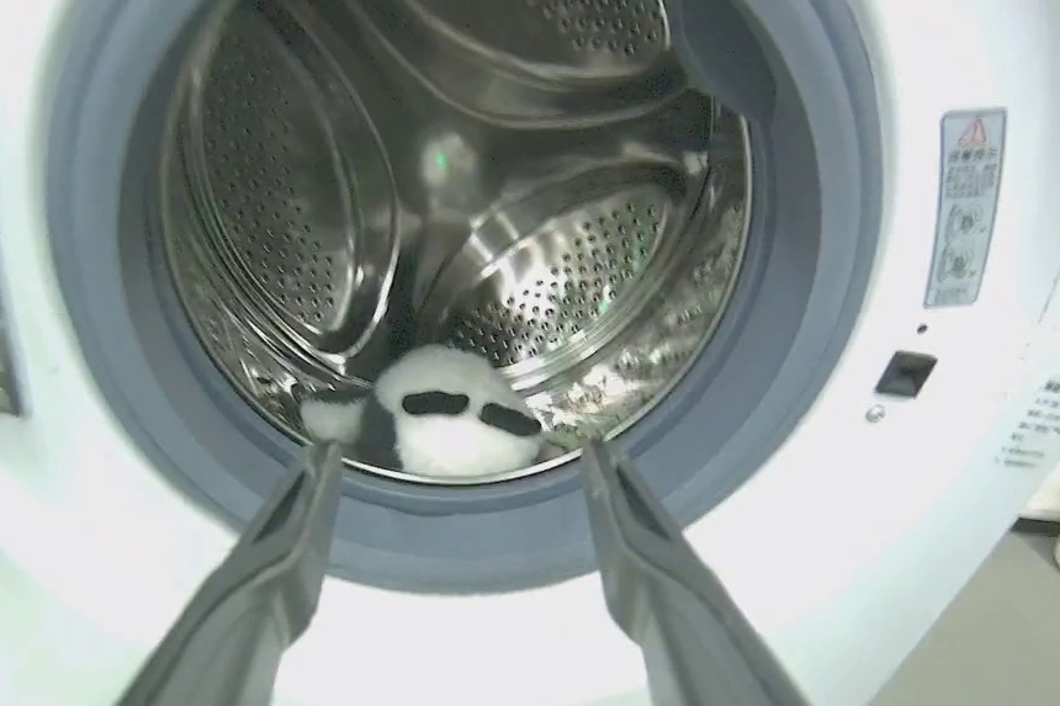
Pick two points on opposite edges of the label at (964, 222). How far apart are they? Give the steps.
True size ≈ 8.2 cm
Endpoints: (956, 306), (975, 110)
Size in pixels = √((975 - 956)² + (306 - 110)²) = 197 px
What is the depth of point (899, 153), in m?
0.230
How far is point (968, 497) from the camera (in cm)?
29.6
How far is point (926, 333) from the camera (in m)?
0.269
